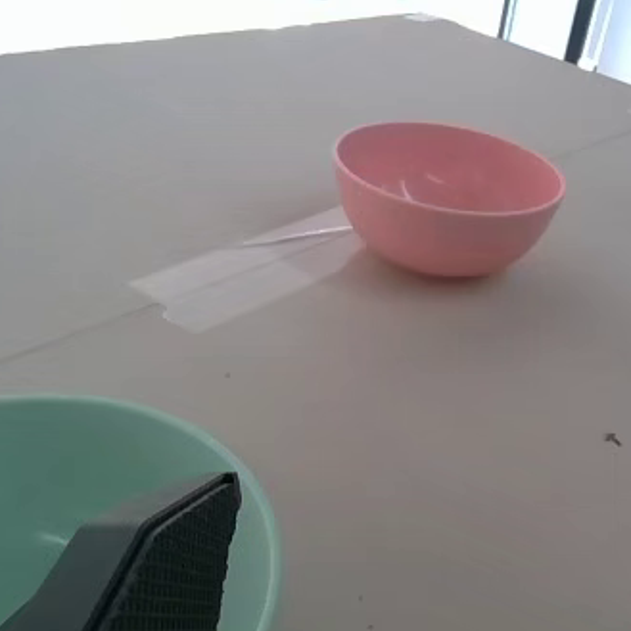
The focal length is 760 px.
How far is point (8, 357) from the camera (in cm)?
32.6
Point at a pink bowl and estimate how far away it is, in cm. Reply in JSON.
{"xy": [472, 215], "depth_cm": 36.4}
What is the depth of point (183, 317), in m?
0.368
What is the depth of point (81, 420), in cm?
22.7
